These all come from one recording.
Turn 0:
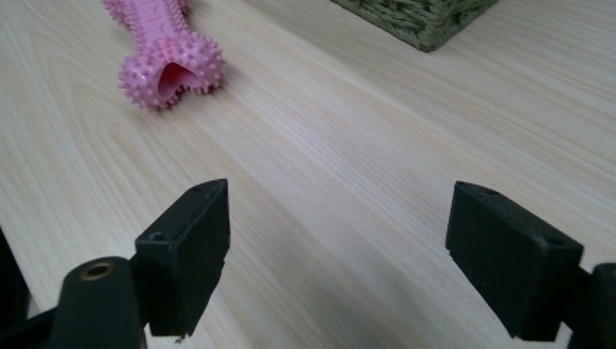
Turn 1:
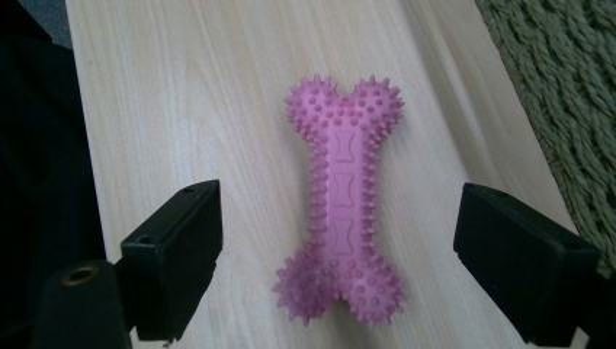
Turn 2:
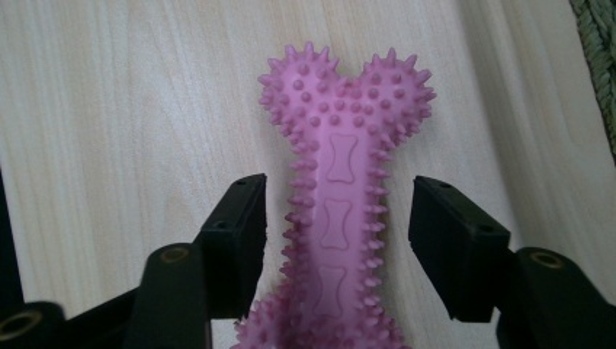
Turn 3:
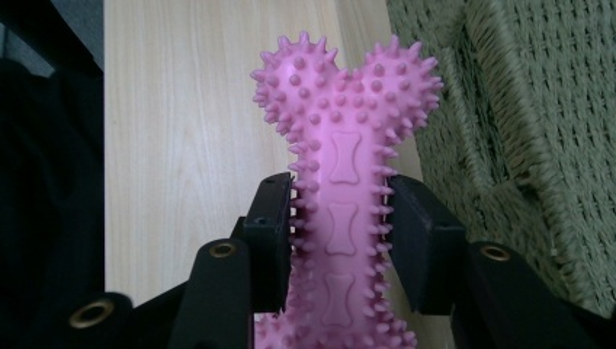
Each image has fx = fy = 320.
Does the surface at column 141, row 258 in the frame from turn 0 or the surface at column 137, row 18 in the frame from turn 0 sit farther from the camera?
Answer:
The surface at column 137, row 18 in the frame from turn 0
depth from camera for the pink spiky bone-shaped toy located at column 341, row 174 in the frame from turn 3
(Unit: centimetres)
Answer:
Roughly 7.7 cm
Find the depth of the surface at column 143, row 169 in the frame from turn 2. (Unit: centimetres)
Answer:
Roughly 13.0 cm
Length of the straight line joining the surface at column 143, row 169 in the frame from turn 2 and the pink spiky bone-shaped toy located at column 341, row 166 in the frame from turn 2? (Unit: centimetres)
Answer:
Roughly 8.5 cm
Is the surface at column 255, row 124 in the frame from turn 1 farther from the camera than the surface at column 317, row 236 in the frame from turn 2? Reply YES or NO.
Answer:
YES
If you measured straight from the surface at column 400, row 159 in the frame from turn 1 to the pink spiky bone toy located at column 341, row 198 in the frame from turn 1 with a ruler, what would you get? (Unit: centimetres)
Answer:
Roughly 5.1 cm
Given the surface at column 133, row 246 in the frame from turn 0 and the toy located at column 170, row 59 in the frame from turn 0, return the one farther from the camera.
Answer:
The toy located at column 170, row 59 in the frame from turn 0
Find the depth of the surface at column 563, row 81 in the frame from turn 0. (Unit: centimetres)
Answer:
Roughly 17.3 cm
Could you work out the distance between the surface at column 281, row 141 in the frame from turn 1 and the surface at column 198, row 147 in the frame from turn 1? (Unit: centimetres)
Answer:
Roughly 4.8 cm
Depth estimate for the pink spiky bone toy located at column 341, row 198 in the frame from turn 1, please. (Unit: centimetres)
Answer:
Roughly 14.3 cm
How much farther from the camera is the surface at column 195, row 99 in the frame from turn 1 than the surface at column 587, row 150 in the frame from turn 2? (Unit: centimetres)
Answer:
6.2 cm
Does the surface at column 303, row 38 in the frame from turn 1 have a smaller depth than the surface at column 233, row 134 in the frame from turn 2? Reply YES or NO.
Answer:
NO
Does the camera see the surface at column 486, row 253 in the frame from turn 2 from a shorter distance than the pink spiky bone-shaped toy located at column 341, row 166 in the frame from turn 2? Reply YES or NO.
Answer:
YES
